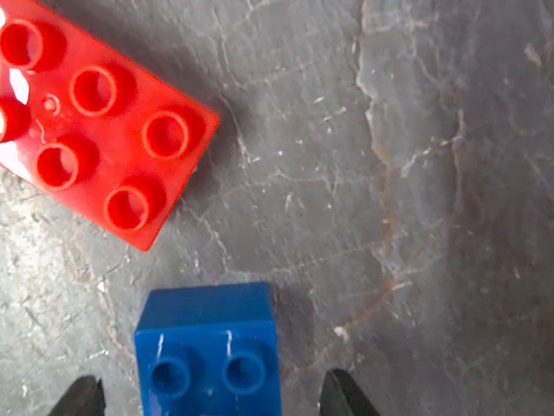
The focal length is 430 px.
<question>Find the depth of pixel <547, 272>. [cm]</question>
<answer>The depth is 12.3 cm.</answer>
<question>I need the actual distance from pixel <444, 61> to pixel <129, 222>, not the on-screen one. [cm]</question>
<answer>It's about 8.1 cm.</answer>
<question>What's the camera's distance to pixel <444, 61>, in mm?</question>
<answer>It's about 107 mm away.</answer>
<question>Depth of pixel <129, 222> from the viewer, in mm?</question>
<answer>85 mm, roughly.</answer>
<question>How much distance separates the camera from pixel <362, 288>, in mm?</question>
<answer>I'd say 118 mm.</answer>
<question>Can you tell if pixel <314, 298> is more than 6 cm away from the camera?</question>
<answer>Yep.</answer>
